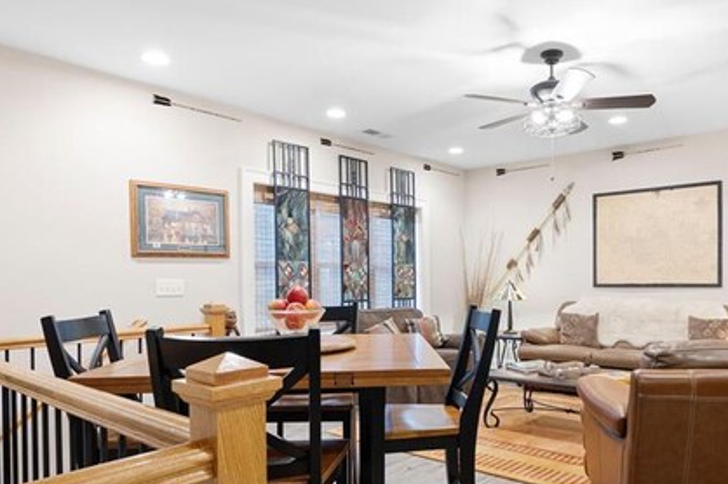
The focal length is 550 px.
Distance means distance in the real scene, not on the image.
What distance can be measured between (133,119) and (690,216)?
5100 mm

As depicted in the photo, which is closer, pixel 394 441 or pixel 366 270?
pixel 394 441

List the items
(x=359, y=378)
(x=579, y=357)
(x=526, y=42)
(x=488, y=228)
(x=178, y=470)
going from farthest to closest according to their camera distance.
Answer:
(x=488, y=228) > (x=579, y=357) > (x=526, y=42) > (x=359, y=378) > (x=178, y=470)

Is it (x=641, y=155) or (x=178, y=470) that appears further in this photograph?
(x=641, y=155)

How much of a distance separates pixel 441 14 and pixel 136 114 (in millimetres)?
2391

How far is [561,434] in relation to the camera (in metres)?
3.85

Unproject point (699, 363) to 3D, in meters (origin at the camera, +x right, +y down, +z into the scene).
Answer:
(1.29, 0.46, 1.98)

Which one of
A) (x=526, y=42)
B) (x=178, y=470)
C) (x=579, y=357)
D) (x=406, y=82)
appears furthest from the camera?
(x=579, y=357)

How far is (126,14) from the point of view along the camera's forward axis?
328 centimetres

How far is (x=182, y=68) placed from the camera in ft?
13.3

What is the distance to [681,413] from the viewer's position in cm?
191

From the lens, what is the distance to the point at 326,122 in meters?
5.27

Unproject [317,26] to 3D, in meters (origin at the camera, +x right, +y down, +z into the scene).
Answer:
(-0.25, -1.23, 3.35)

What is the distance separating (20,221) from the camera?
146 inches

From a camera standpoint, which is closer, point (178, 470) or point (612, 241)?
point (178, 470)

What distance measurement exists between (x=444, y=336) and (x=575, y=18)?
320cm

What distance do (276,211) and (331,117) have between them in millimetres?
975

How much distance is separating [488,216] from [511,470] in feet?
14.0

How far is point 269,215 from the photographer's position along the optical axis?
16.7 feet

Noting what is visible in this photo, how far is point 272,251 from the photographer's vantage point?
16.7 ft

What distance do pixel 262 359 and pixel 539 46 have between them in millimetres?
2824

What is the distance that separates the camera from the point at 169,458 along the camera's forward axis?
33.4 inches

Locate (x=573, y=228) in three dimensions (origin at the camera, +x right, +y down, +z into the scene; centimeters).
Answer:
(244, -15, 622)
